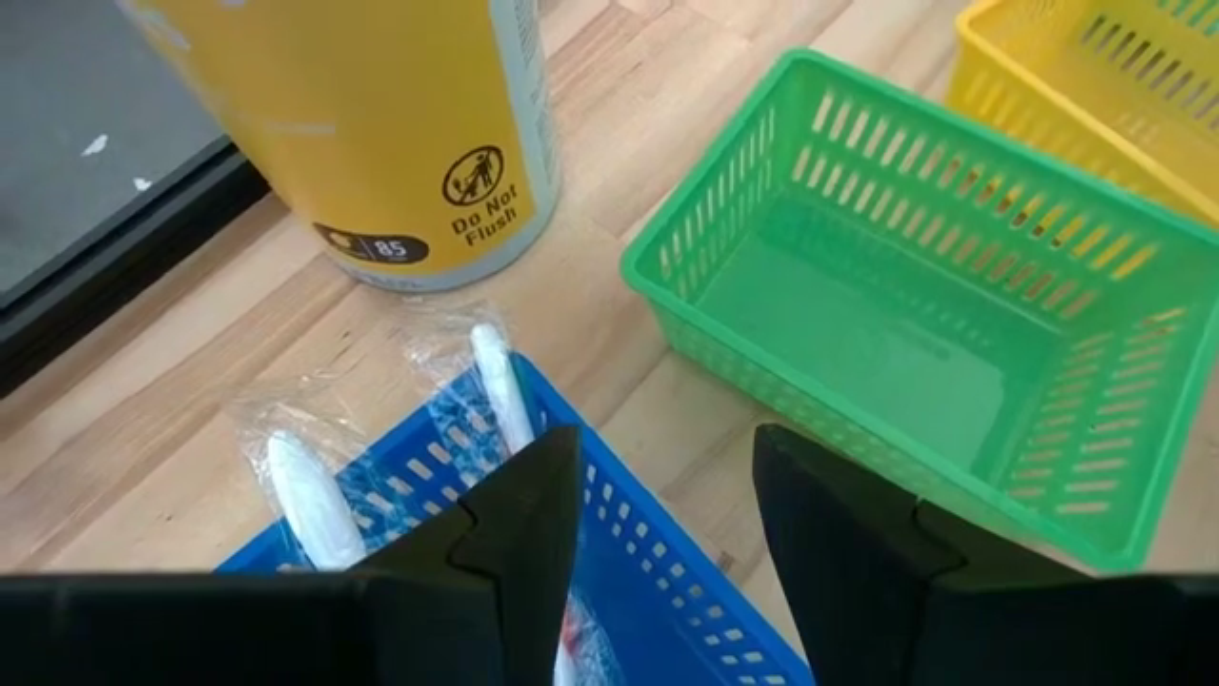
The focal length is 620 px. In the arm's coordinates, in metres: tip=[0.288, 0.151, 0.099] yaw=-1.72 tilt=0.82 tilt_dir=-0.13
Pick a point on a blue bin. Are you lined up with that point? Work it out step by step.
Blue bin: at (654, 584)
Where the gripper would land if lowered vertically: (661, 514)
Gap right in the image ≈ -0.001 m
Gap up in the image ≈ -0.012 m
Image right, in the arm's axes = (cos(yaw), sin(yaw)) = (cos(-1.72), sin(-1.72)) = (-0.149, -0.989)
Image up, in the arm's axes = (-sin(yaw), cos(yaw)) = (0.989, -0.149)
Move = gap right × image right + gap up × image up = -0.001 × (-0.149, -0.989) + (-0.012) × (0.989, -0.149) = (-0.012, 0.003) m
Goal = tip + move = (0.288, 0.151) + (-0.012, 0.003) = (0.276, 0.154) m
Distance to move = √((-0.012)² + 0.003²) = 0.012 m
Lined up (within 0.02 m)? 0.012 < 0.02, so yes
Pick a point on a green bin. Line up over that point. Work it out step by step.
Green bin: at (936, 343)
Where the gripper would land if lowered vertically: (661, 514)
Gap right in the image ≈ 0.107 m
Gap up in the image ≈ 0.073 m
Image right, in the arm's axes = (cos(yaw), sin(yaw)) = (cos(-1.72), sin(-1.72)) = (-0.149, -0.989)
Image up, in the arm's axes = (-sin(yaw), cos(yaw)) = (0.989, -0.149)
Move = gap right × image right + gap up × image up = 0.107 × (-0.149, -0.989) + 0.073 × (0.989, -0.149) = (0.056, -0.117) m
Goal = tip + move = (0.288, 0.151) + (0.056, -0.117) = (0.344, 0.034) m
Distance to move = √(0.056² + (-0.117)²) = 0.130 m
Lined up to begin with (within 0.02 m)? 0.130 ≥ 0.02, so no
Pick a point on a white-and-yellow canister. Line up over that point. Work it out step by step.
White-and-yellow canister: at (412, 132)
Where the gripper would land if lowered vertically: (661, 514)
Gap right in the image ≈ -0.066 m
Gap up in the image ≈ 0.096 m
Image right, in the arm's axes = (cos(yaw), sin(yaw)) = (cos(-1.72), sin(-1.72)) = (-0.149, -0.989)
Image up, in the arm's axes = (-sin(yaw), cos(yaw)) = (0.989, -0.149)
Move = gap right × image right + gap up × image up = -0.066 × (-0.149, -0.989) + 0.096 × (0.989, -0.149) = (0.105, 0.051) m
Goal = tip + move = (0.288, 0.151) + (0.105, 0.051) = (0.393, 0.202) m
Distance to move = √(0.105² + 0.051²) = 0.117 m
Lined up to begin with (within 0.02 m)? 0.117 ≥ 0.02, so no
